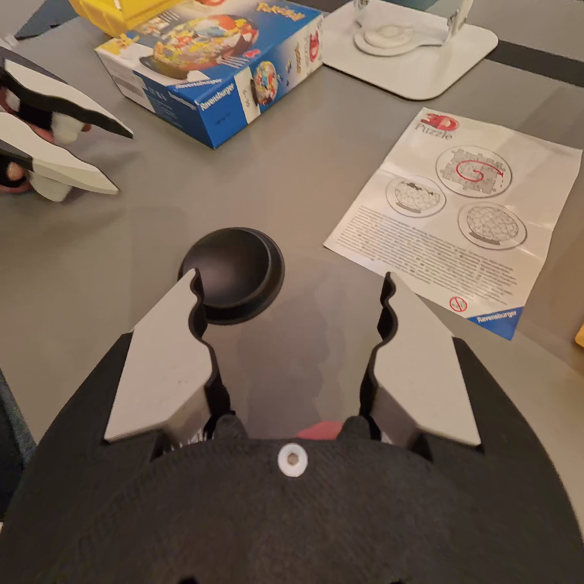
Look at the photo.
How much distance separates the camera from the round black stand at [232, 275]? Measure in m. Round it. About 0.19 m.
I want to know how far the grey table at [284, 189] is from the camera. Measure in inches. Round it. About 9 in.
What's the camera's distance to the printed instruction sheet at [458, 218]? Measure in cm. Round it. About 21 cm.
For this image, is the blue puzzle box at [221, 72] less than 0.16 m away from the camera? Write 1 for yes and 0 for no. 0
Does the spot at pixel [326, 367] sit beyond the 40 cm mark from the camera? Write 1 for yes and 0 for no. 0
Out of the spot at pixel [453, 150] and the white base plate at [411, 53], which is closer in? The spot at pixel [453, 150].
